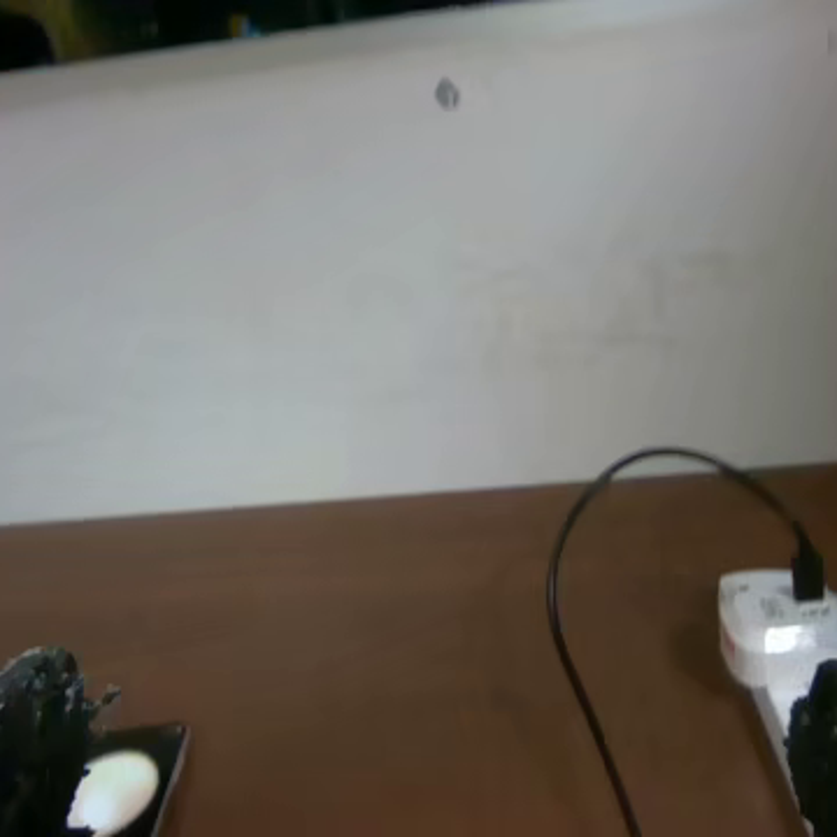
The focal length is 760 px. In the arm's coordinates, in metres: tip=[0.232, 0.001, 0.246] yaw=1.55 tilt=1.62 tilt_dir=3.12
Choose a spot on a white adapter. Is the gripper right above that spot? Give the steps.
White adapter: pixel (784, 635)
Going straight down, the gripper lands: below the image
Offset right in the image ≈ 0.147 m
Offset up in the image ≈ 0.245 m
Image right, in the arm's axes = (cos(yaw), sin(yaw)) = (cos(1.55), sin(1.55)) = (0.021, 1.000)
Image up, in the arm's axes = (-sin(yaw), cos(yaw)) = (-1.000, 0.021)
Move = offset right · image right + offset up · image up = 0.147 · (0.021, 1.000) + 0.245 · (-1.000, 0.021) = (-0.242, 0.152) m
Goal = tip + move = (0.232, 0.001) + (-0.242, 0.152) = (-0.010, 0.153) m
Length of the move = √((-0.242)² + 0.152²) = 0.286 m
Lined up (within 0.02 m)? 0.286 ≥ 0.02, so no
